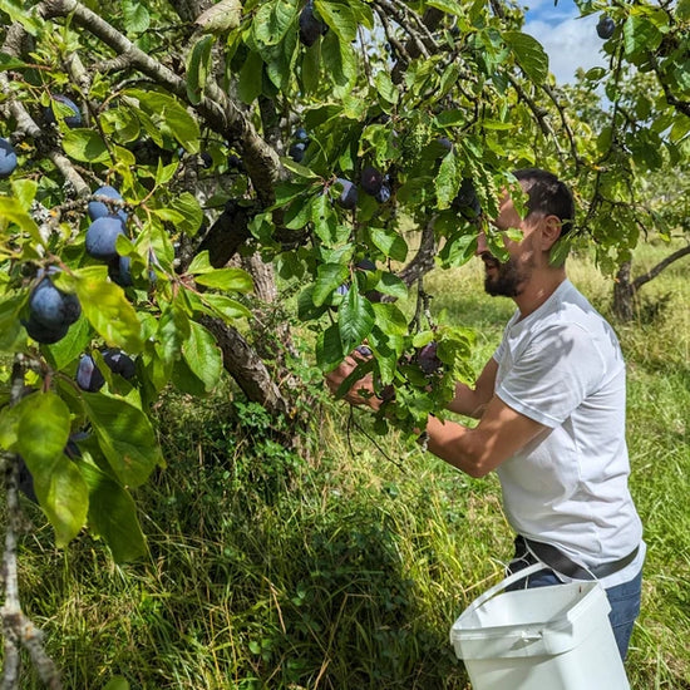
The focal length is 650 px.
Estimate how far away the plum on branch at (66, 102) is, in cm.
122.5
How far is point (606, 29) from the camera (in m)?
1.866
